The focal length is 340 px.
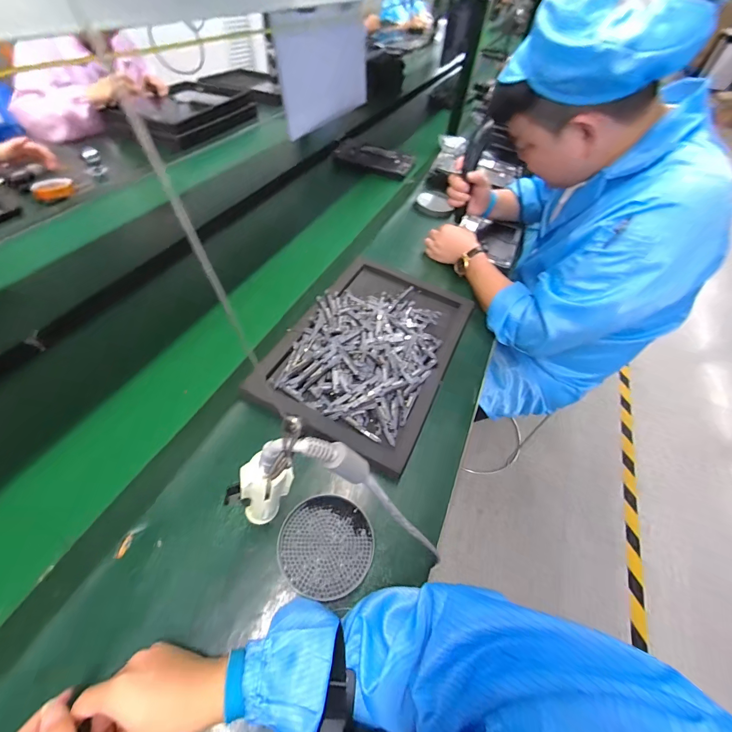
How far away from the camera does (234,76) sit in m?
1.495

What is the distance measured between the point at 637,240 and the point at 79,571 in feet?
2.747

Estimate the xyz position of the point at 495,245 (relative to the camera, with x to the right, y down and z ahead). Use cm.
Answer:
(33.0, -30.7, 86.8)

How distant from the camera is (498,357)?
2.646 feet

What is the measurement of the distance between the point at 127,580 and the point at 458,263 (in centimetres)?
77.7

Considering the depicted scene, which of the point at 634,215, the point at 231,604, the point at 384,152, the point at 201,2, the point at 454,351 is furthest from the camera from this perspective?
the point at 384,152

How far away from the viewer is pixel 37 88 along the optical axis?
1.030m

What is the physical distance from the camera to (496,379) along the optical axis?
0.811 meters

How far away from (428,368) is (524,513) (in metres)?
0.876

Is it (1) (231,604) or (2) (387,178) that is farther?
(2) (387,178)

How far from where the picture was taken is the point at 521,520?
46.40 inches

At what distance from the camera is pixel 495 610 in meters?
0.265

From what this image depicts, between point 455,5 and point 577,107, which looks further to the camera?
point 455,5

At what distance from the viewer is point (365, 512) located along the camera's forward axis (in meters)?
0.445

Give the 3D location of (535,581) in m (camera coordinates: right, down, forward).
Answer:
(0.523, 0.667, 1.055)

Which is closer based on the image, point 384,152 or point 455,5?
point 384,152

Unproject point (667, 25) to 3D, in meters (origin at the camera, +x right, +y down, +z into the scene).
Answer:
(0.350, -0.395, 0.396)

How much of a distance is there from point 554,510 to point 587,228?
1.053 meters

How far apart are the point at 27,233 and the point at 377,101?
1452 millimetres

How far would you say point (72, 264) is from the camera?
2.544 ft

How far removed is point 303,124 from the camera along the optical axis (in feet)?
3.148

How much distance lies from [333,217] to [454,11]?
1736 millimetres

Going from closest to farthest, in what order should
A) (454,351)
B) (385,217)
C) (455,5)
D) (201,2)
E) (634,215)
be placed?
(201,2), (634,215), (454,351), (385,217), (455,5)
